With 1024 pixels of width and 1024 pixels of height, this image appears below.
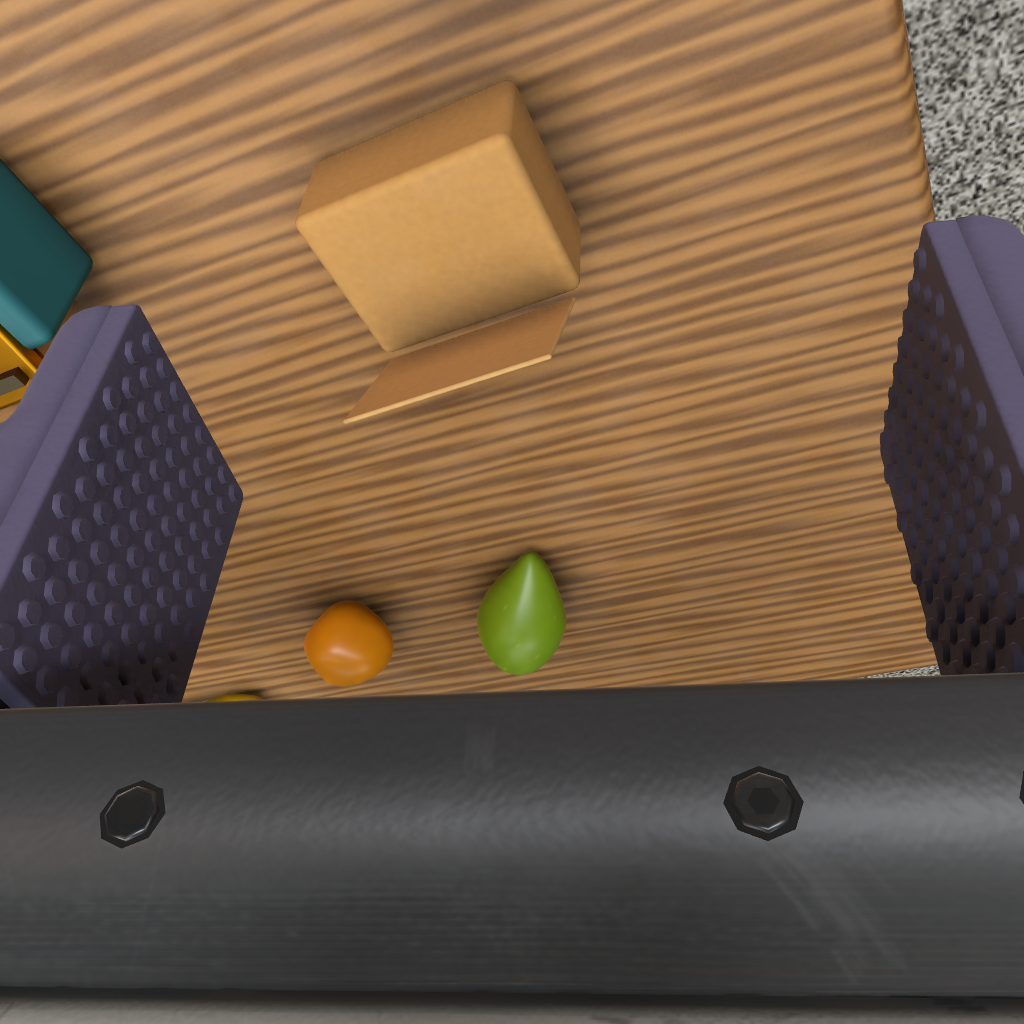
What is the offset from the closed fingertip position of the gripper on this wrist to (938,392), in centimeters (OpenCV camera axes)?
(4.5, 0.5, -2.3)

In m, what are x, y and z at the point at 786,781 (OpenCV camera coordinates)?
(0.018, 0.017, 0.062)

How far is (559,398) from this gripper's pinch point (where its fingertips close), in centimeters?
62.5

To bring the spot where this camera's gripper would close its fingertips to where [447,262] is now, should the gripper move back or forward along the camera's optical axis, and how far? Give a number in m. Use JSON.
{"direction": "forward", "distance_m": 0.446}

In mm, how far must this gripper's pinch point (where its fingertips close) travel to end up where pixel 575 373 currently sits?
608

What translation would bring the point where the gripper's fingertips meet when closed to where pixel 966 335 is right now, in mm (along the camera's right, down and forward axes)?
(43, 0, -34)

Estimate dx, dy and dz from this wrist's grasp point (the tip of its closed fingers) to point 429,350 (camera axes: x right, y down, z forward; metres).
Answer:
(-0.055, -0.084, 0.480)

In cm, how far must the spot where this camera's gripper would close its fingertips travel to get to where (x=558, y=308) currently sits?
45.9

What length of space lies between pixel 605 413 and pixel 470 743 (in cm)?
70.3

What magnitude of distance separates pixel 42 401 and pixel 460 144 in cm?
45.9

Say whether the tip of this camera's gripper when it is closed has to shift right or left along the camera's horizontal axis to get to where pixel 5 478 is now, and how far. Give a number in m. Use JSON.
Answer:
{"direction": "left", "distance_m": 0.056}

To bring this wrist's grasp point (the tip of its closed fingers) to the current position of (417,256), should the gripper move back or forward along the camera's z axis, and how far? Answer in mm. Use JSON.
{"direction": "forward", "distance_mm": 444}

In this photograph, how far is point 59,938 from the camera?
0.063m

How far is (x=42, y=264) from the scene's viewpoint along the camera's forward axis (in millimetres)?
621

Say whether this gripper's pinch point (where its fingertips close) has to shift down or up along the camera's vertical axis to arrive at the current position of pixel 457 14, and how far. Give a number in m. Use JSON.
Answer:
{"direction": "up", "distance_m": 0.258}

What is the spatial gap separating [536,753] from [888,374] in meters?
0.716

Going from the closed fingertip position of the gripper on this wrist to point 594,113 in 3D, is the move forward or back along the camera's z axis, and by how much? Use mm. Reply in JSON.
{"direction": "forward", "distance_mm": 443}

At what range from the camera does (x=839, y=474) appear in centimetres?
79.9

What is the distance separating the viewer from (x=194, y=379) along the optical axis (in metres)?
0.755

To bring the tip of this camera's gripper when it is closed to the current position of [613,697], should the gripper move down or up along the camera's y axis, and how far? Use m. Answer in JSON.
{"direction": "down", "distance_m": 0.031}
